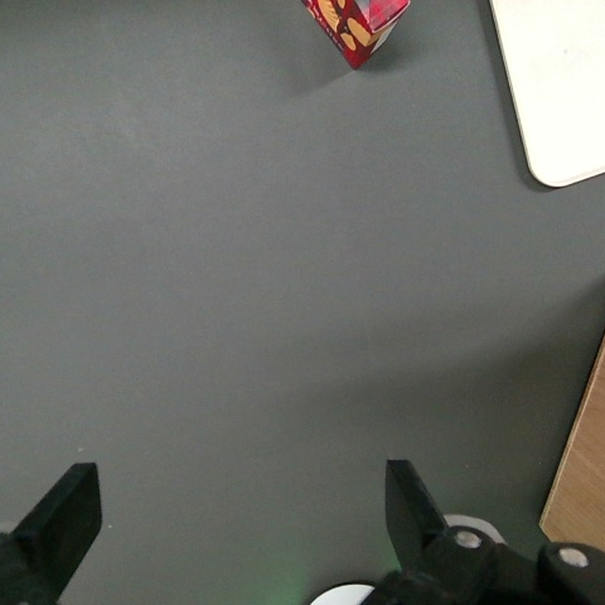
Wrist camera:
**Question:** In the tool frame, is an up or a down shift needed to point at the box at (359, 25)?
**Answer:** up

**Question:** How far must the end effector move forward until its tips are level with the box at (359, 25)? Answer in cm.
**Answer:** 31.6 centimetres

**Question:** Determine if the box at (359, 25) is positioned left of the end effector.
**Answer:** no

